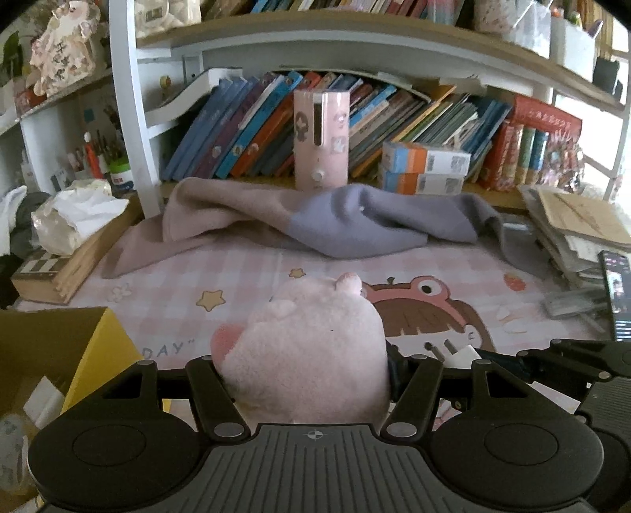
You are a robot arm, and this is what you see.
Is the spot at pixel (121, 356) nearer to the camera than the spot at pixel (546, 235), or the other way round?
The spot at pixel (121, 356)
Is the spot at pixel (365, 114) farther from the camera than the spot at pixel (322, 222), or is it the other way around?
The spot at pixel (365, 114)
Where along the depth axis is the spot at pixel (189, 244), counting from the camera, in centimeters?
Around 39.8 cm
camera to the spot at pixel (130, 58) distance pls
Use centimeters.
Around 29.2 cm
camera to the spot at pixel (488, 271) distance pls
Use centimeters.
Around 37.2 cm
